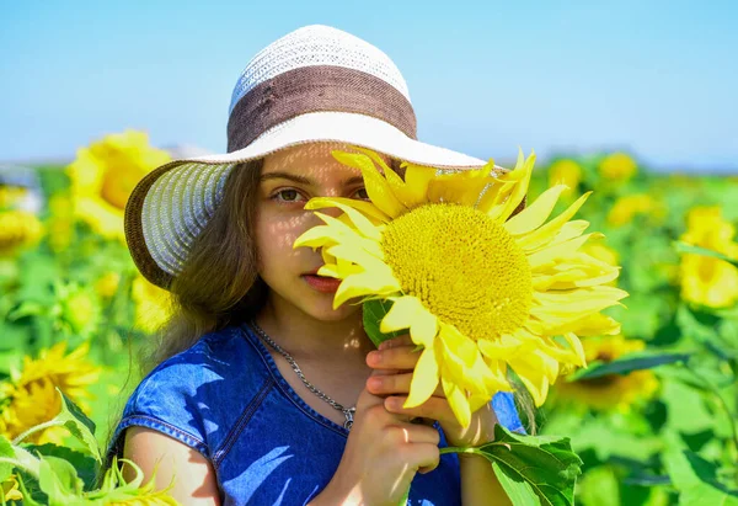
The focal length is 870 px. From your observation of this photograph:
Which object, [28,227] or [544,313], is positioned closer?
[544,313]

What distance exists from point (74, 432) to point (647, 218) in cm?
400

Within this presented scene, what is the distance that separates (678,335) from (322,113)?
1.63 m

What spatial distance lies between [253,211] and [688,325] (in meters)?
1.50

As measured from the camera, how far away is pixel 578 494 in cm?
234

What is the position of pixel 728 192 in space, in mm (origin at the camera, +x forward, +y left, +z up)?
(2457, -1019, 171)

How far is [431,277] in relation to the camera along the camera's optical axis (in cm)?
92

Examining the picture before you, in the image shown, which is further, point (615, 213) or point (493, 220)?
point (615, 213)

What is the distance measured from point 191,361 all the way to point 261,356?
0.38ft

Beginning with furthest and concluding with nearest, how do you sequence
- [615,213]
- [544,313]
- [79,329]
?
[615,213] → [79,329] → [544,313]

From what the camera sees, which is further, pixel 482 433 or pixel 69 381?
pixel 69 381

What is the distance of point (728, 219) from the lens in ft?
9.24

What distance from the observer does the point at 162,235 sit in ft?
4.78

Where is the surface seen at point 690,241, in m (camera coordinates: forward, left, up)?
(2.89, -1.07, 0.04)

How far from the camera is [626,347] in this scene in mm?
2463

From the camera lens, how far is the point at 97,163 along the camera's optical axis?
2805 mm

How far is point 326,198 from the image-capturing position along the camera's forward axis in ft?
3.23

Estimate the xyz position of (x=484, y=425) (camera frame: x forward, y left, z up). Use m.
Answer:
(1.10, -0.15, -0.22)

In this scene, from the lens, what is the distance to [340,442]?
1260 millimetres

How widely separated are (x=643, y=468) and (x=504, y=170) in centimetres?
136

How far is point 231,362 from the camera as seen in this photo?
51.6 inches

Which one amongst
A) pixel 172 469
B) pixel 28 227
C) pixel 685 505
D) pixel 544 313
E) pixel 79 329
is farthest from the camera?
pixel 28 227

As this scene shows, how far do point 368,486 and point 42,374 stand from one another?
2.36ft
